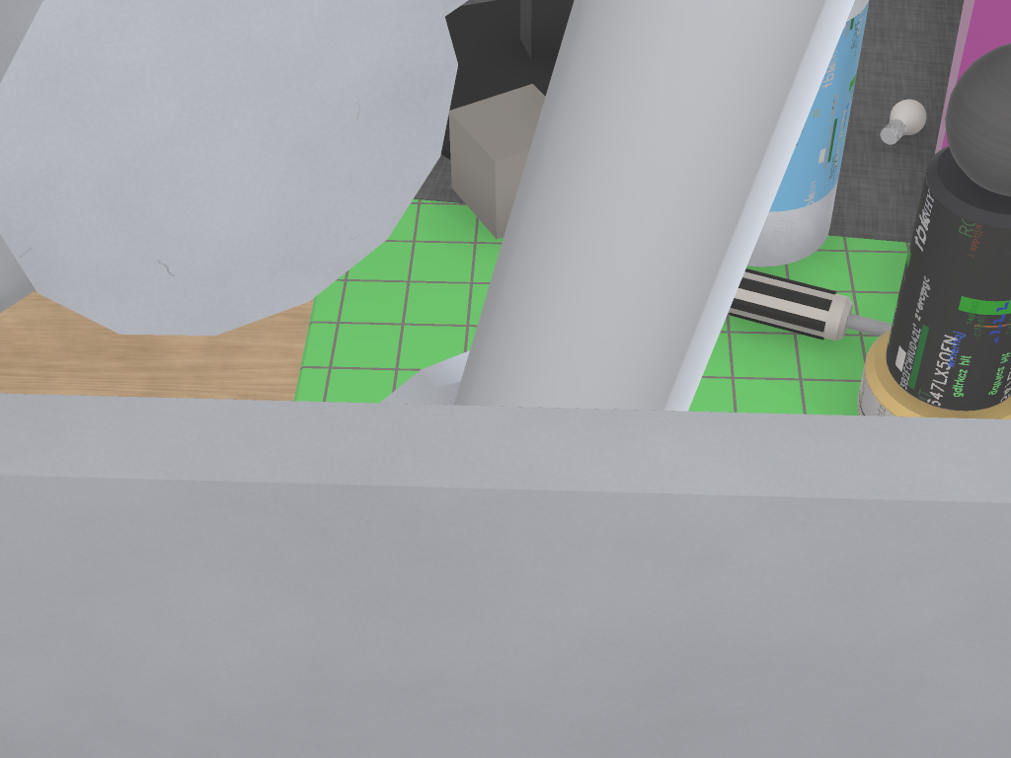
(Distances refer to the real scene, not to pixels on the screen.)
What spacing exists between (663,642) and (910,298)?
1.583 ft

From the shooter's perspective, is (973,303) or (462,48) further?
(462,48)

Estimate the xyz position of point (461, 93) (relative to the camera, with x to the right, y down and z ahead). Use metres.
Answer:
(-0.028, -0.184, 1.013)

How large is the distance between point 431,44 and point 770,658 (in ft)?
0.475

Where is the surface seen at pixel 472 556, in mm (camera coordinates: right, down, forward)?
(-6, 32, 286)

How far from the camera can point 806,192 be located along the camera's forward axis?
87.1 cm

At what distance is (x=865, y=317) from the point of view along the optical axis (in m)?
0.848

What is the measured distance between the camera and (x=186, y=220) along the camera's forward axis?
33.0 cm

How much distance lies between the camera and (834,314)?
84.2 cm

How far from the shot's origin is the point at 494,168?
88.8 cm

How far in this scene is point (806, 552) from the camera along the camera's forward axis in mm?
281

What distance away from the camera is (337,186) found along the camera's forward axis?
0.345 meters

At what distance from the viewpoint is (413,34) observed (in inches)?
12.99

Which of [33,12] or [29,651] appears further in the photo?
[29,651]

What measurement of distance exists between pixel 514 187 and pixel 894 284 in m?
0.222

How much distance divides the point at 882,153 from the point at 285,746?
737 millimetres

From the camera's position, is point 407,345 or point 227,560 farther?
point 407,345
